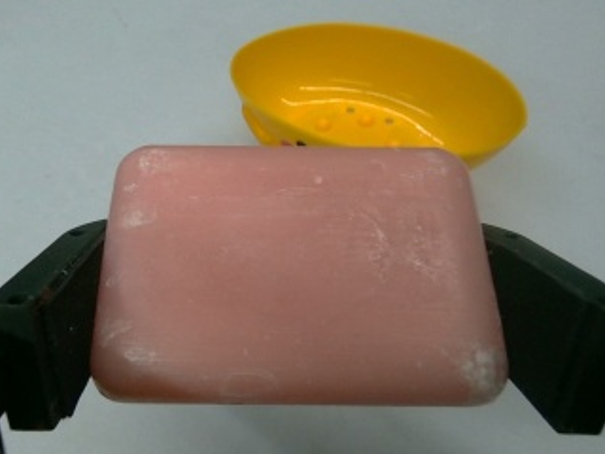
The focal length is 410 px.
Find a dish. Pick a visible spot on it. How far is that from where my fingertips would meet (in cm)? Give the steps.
Where the fingertips would meet: at (285, 250), depth ≈ 11.2 cm
Dish: at (380, 89), depth ≈ 20.4 cm
Ahead = object depth - fingertip depth = 20.4 - 11.2 = 9.2 cm
Right of the fingertips ≈ 5.5 cm
Down from the fingertips ≈ -7.5 cm
Distance = √(ahead² + right² + down²) = √(9.2² + 5.5² + (-7.5)²) = 13.1 cm
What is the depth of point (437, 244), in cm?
7.6
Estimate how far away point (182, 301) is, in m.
0.07
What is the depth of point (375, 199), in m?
0.08
